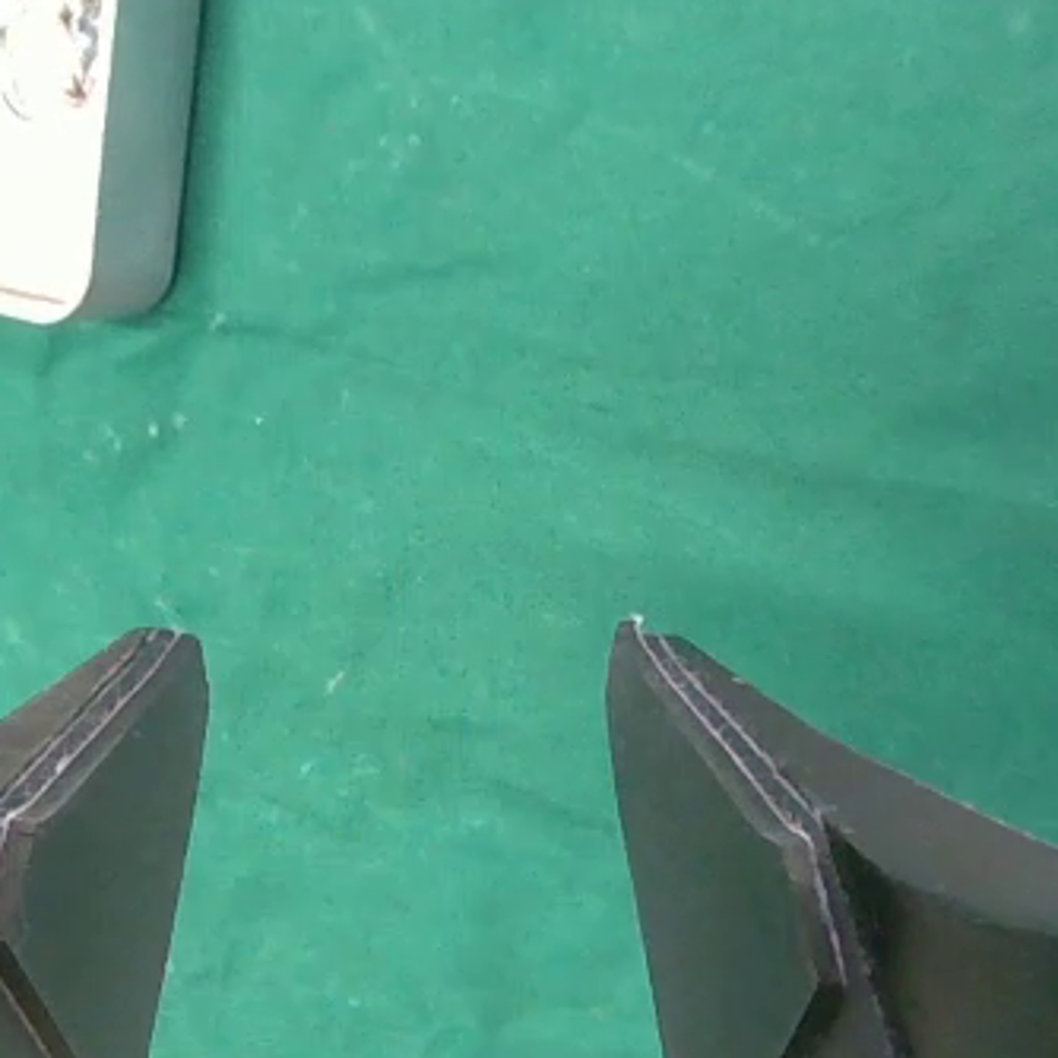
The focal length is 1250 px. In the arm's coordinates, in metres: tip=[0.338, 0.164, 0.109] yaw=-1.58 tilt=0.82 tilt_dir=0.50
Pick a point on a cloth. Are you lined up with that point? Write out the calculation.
Cloth: pixel (780, 210)
Going straight down, the gripper lands at: (635, 502)
Error right in the image ≈ 0.025 m
Error up in the image ≈ 0.054 m
Image right, in the arm's axes = (cos(yaw), sin(yaw)) = (cos(-1.58), sin(-1.58)) = (-0.009, -1.000)
Image up, in the arm's axes = (-sin(yaw), cos(yaw)) = (1.000, -0.009)
Move = error right × image right + error up × image up = 0.025 × (-0.009, -1.000) + 0.054 × (1.000, -0.009) = (0.054, -0.025) m
Goal = tip + move = (0.338, 0.164) + (0.054, -0.025) = (0.392, 0.139) m
Length of the move = √(0.054² + (-0.025)²) = 0.060 m
Lined up (within 0.02 m)? 0.060 ≥ 0.02, so no
